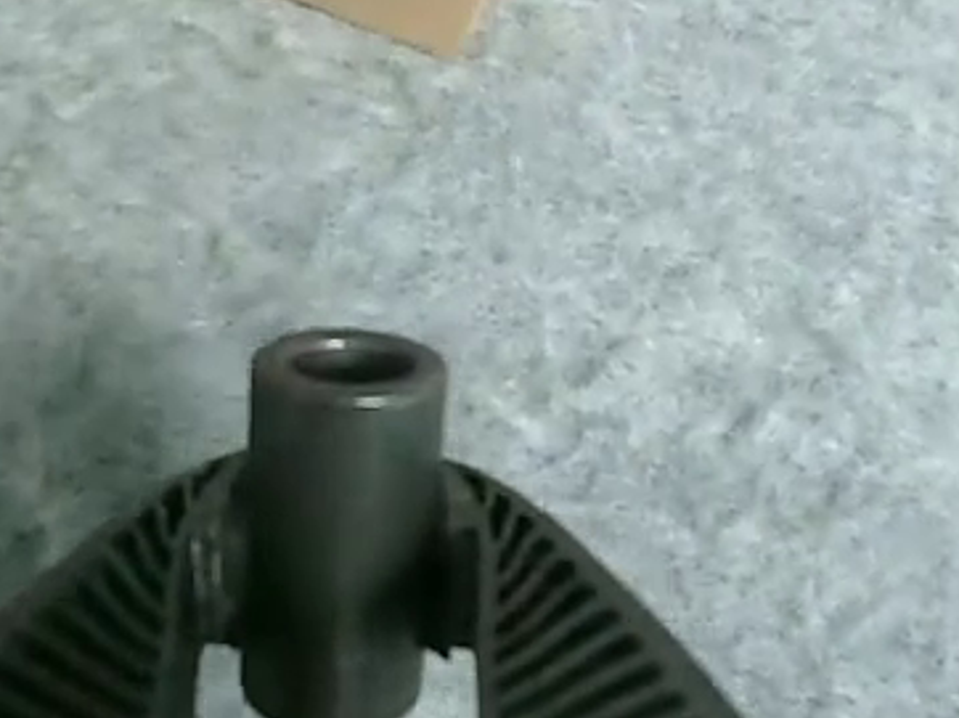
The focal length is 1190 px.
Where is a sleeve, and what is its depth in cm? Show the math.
Pixel: (345, 515)
Opposite edges: (246, 529), (445, 536)
Size in the image = sqrt((445 - 246)**2 + (536 - 529)**2) = 199 px
Actual size ~ 1.9 cm
Distance from the camera = focal length * actual size / size in the image = 1190 * 1.9 / 199 = 11.4 cm
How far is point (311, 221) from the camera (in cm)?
21.7
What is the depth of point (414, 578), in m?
0.113
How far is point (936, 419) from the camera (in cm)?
21.9
